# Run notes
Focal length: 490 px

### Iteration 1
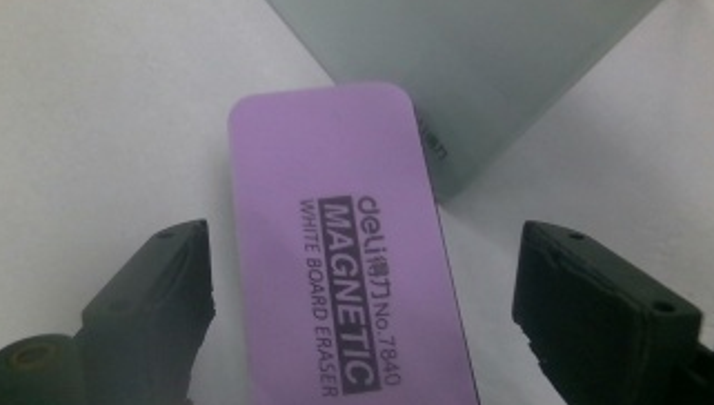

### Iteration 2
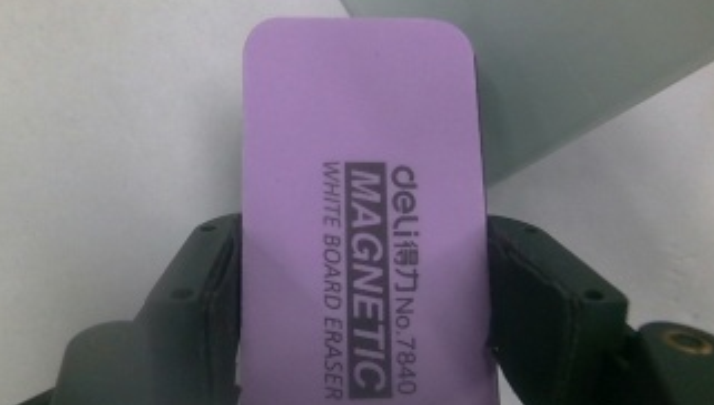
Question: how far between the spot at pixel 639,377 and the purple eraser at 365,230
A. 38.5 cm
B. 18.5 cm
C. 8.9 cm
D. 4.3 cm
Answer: D.

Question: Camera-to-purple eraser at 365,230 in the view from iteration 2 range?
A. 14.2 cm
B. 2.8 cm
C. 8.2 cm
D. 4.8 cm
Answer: C.

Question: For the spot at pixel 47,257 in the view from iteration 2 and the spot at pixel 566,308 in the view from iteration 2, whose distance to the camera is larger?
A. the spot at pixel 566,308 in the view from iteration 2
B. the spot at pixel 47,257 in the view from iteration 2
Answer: B.

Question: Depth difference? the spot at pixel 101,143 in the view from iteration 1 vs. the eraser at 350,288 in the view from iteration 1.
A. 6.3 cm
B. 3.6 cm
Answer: B.

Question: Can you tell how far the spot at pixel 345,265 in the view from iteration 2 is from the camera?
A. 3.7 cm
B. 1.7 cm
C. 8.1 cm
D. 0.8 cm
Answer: C.

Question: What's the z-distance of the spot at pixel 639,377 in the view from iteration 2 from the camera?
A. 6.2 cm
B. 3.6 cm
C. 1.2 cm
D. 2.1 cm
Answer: A.

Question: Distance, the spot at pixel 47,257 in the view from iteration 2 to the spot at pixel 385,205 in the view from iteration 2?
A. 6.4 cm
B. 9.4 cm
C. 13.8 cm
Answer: B.

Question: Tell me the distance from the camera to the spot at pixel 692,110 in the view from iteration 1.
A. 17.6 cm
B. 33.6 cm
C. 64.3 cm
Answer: A.

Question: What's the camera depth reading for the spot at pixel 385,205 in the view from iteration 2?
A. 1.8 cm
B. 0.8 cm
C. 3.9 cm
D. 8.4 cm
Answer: D.

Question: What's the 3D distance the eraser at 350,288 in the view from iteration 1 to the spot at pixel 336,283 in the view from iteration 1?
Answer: 0.3 cm

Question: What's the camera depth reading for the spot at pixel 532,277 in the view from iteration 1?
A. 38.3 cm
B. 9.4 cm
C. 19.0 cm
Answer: B.

